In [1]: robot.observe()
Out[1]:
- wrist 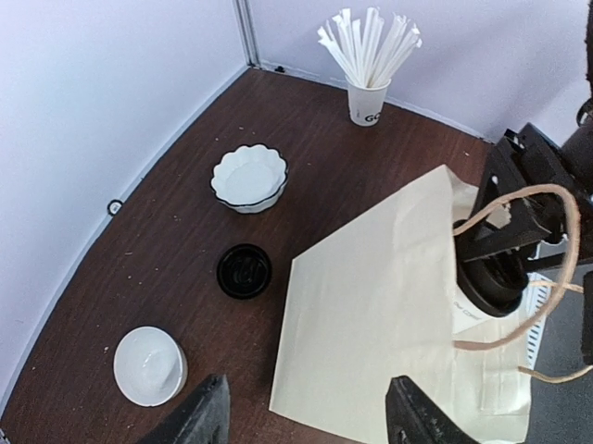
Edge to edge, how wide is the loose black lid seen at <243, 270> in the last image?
approx. 9.0 centimetres

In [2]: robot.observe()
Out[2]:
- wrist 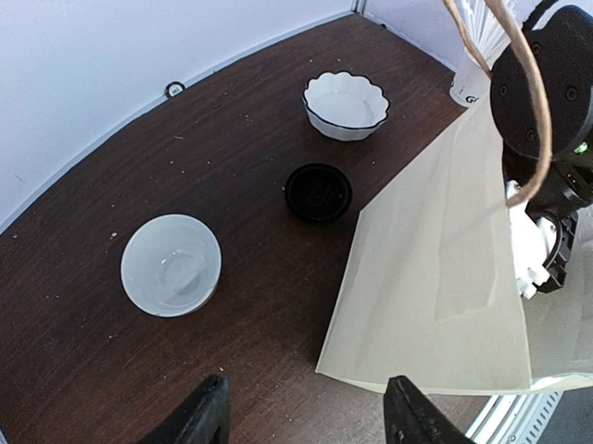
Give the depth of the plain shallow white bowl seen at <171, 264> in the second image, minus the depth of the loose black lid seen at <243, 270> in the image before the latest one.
-13.3 centimetres

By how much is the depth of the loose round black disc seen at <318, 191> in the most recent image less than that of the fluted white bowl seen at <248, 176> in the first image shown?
15.1 centimetres

